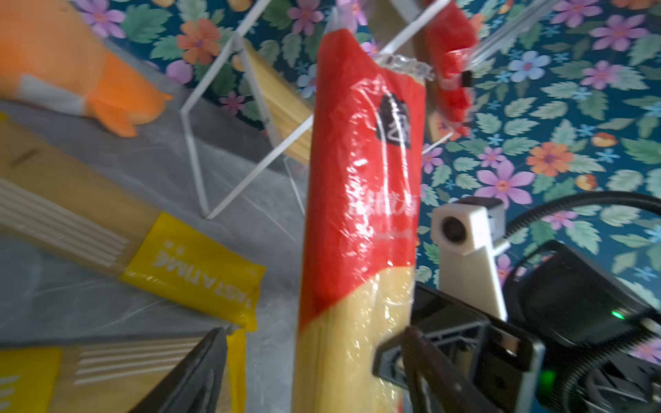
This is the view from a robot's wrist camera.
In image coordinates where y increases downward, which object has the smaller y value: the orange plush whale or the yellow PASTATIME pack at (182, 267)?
the orange plush whale

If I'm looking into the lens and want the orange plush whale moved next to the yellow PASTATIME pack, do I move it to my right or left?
left

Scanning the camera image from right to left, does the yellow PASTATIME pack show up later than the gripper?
yes

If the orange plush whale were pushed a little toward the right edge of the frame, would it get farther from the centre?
no

